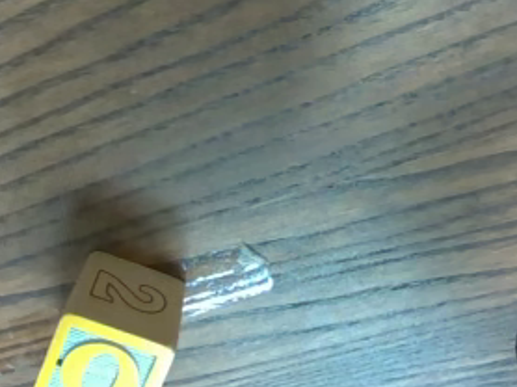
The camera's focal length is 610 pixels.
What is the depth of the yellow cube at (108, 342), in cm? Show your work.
Physical size: about 2.9 cm
Edge pixels: (58, 325), (170, 365)
Apparent size = sqrt((170 - 58)^2 + (365 - 325)^2) = 119 px
Depth = focal length * physical size / apparent size = 610 * 2.9 / 119 = 14.9 cm
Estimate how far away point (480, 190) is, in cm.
16.7
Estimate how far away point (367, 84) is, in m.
0.16
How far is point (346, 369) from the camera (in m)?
0.19
